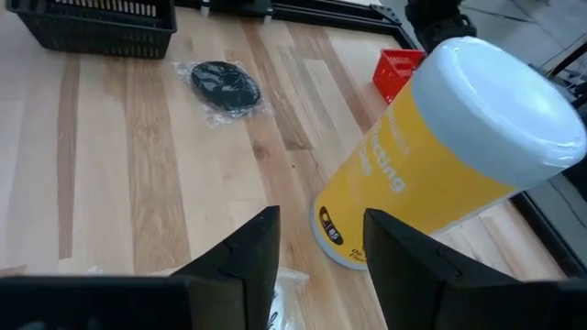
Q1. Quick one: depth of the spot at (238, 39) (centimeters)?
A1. approx. 47 cm

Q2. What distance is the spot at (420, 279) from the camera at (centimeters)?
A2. approx. 7 cm

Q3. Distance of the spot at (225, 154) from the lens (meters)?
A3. approx. 0.34 m

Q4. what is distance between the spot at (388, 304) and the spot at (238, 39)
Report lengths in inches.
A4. approx. 18 in

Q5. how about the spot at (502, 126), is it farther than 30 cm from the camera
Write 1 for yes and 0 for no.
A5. 0

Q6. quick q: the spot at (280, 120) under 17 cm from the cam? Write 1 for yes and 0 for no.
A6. 0

